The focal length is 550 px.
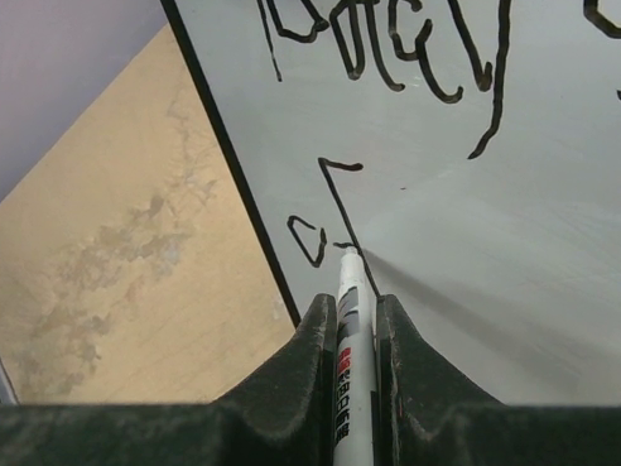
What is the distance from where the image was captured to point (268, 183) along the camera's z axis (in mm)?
207

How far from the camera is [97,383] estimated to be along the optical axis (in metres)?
0.375

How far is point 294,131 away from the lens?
0.183m

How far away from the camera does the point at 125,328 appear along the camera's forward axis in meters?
0.386

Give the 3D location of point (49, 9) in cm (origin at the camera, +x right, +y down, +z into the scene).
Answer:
(-23.2, -20.0, 52.0)

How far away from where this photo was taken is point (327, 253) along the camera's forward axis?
0.211 m

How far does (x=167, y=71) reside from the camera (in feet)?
1.687

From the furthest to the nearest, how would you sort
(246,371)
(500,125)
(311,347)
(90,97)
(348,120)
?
(90,97)
(246,371)
(348,120)
(500,125)
(311,347)

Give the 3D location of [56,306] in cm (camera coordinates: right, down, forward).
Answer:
(-19.2, 5.6, 43.4)

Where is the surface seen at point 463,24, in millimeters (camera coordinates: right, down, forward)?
(37, -50, 130)

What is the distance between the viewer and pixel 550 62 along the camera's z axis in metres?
0.123

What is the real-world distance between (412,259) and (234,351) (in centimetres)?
17.6

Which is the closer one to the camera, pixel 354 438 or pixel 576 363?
pixel 354 438

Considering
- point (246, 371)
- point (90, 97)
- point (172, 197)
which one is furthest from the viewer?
point (90, 97)

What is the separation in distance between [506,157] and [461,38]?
3.3 centimetres

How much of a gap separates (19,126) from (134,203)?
19.5 cm

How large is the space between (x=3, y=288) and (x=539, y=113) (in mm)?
473

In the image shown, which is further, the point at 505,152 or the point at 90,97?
the point at 90,97

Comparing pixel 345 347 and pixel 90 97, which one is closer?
pixel 345 347

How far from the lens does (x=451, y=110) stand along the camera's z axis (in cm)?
14.6

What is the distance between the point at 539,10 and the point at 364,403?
3.66 inches

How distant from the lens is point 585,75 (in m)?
0.120
